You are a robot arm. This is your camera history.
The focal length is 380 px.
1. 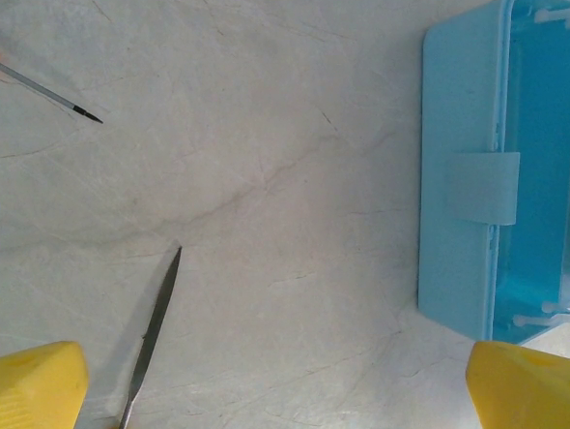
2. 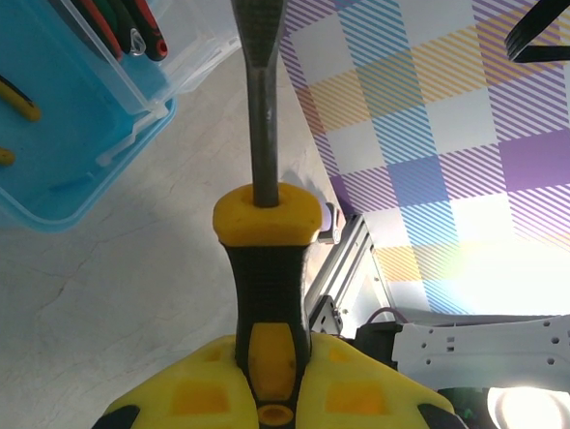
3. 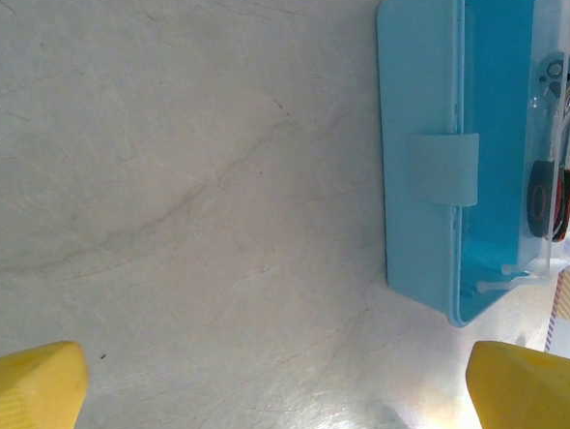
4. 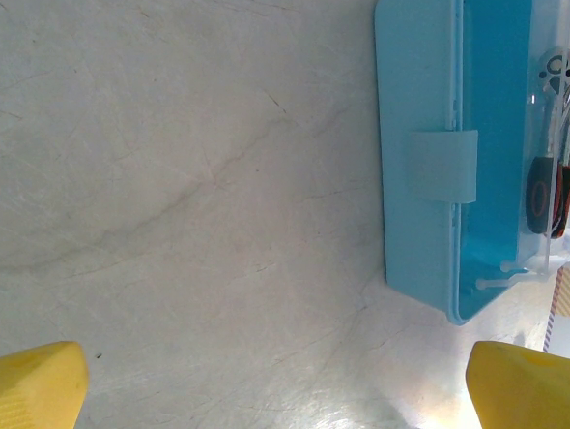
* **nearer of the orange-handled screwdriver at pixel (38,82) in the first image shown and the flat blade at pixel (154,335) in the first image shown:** orange-handled screwdriver
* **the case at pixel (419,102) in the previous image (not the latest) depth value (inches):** 10.7
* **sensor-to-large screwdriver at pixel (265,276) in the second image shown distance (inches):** 2.6
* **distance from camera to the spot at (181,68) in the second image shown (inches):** 10.9
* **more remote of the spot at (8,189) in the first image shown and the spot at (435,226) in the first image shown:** spot at (435,226) in the first image shown
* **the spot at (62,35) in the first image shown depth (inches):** 7.3
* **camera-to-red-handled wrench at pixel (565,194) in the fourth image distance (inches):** 13.3
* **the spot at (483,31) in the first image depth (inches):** 10.2
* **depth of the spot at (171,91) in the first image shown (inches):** 8.5
